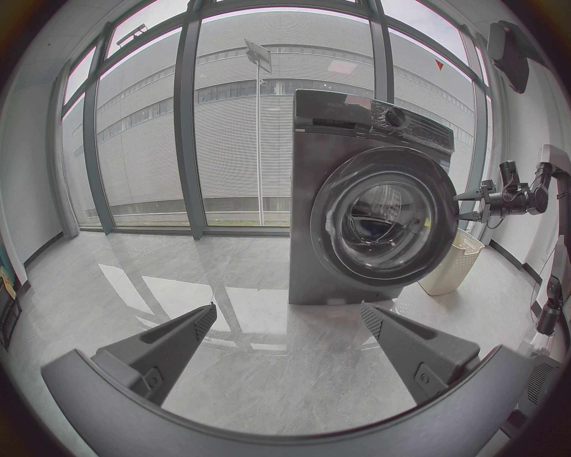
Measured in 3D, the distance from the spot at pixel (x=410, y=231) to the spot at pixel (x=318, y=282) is 42.4 cm.
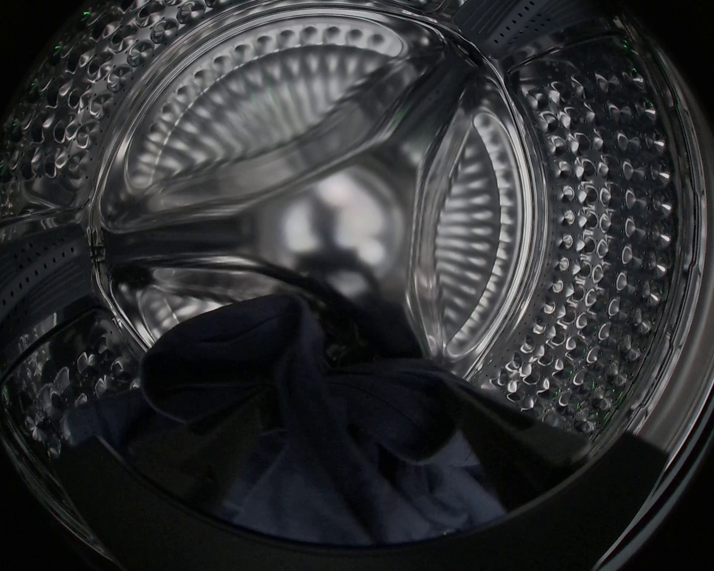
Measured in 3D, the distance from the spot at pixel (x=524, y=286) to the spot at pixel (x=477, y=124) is 20.2 cm.
